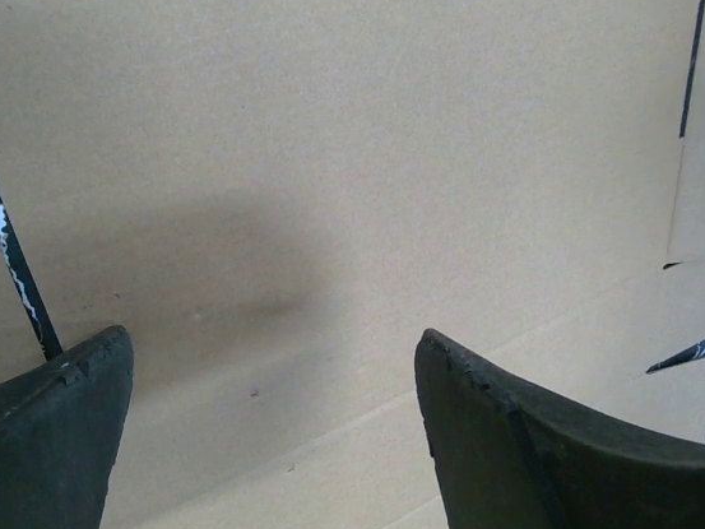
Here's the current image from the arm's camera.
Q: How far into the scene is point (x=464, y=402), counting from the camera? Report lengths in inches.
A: about 4.4 in
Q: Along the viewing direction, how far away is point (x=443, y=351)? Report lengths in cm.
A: about 12.9 cm
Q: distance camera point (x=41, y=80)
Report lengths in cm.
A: about 11.6 cm
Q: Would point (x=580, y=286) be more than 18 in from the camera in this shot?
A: no
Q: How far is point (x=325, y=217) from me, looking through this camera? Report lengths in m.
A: about 0.168 m
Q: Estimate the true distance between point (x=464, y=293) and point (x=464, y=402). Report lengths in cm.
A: about 10.1 cm
